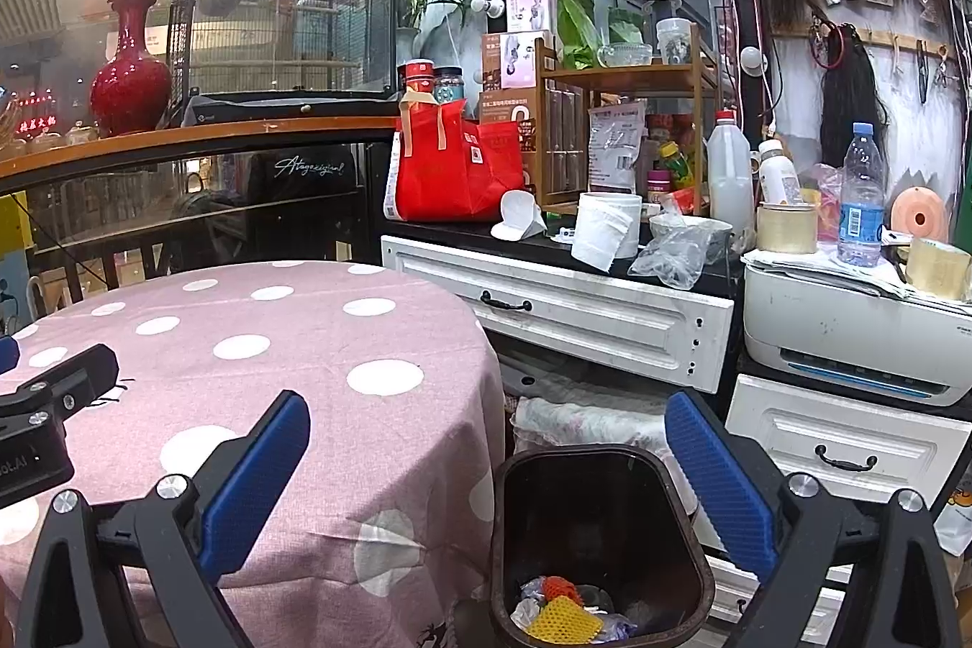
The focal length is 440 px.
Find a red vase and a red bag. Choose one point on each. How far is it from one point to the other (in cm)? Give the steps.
Red vase: at (134, 85), depth ≈ 71.7 cm
Red bag: at (453, 169), depth ≈ 90.2 cm
Difference across the image ≈ 79.2 cm
Depth difference = 90.2 - 71.7 = 18.5 cm
Straight-line distance = √(difference across the image² + depth difference²) = √(79.2² + 18.5²) = 81.3 cm
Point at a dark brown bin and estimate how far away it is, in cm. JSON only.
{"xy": [597, 513], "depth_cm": 55.1}
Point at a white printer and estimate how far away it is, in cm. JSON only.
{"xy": [833, 328], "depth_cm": 43.3}
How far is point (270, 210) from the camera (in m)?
1.424
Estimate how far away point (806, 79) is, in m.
0.706
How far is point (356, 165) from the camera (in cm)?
163.9
